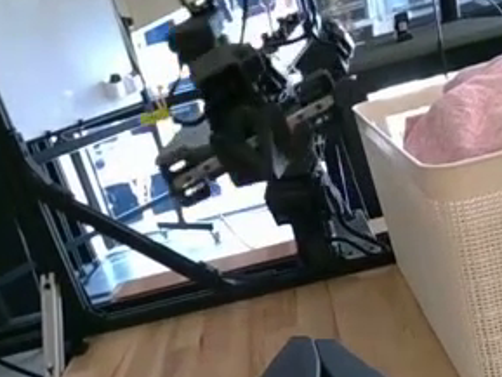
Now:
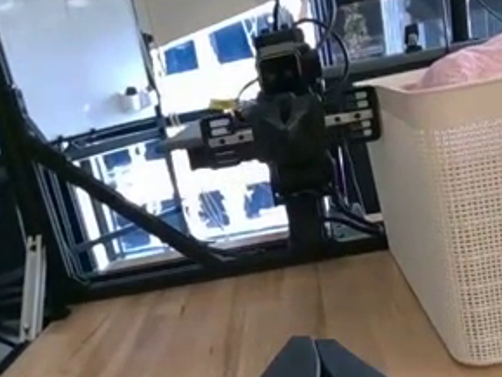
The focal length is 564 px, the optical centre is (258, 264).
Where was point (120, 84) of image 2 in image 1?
[103, 72]
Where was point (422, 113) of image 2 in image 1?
[437, 186]
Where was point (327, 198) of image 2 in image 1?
[331, 220]
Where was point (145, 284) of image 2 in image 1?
[159, 312]
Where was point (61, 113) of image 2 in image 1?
[46, 106]
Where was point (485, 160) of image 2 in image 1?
[499, 226]
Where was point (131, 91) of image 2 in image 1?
[115, 78]
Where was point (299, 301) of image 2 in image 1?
[315, 327]
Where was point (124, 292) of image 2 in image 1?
[139, 321]
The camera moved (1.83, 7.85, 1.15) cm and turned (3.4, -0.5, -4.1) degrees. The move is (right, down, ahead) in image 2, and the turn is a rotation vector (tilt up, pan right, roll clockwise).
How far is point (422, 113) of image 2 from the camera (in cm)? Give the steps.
In image 1: (437, 186)
Lens distortion: small
Without the rotation = (437, 186) rotated by (-3.4, 0.5, 4.1) degrees = (445, 233)
Disparity in y = 233 - 113 = 120 px
Pixels from centre = 233 - 264 = -31 px
Depth = (focal length * move down - pixels from centre * move ahead) / disparity = (564 * 7.85 - (-31) * 1.15) / 120 = (4427.4 - (-35.65)) / 120 = 4463.05 / 120 = 37.2 cm
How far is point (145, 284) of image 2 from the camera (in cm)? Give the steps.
In image 1: (159, 312)
Lens distortion: small
Without the rotation = (159, 312) rotated by (-3.4, 0.5, 4.1) degrees = (159, 339)
Disparity in y = 339 - 284 = 55 px
Pixels from centre = 339 - 264 = 75 px
Depth = (focal length * move down - pixels from centre * move ahead) / disparity = (564 * 7.85 - 75 * 1.15) / 55 = (4427.4 - 86.25) / 55 = 4341.15 / 55 = 78.9 cm
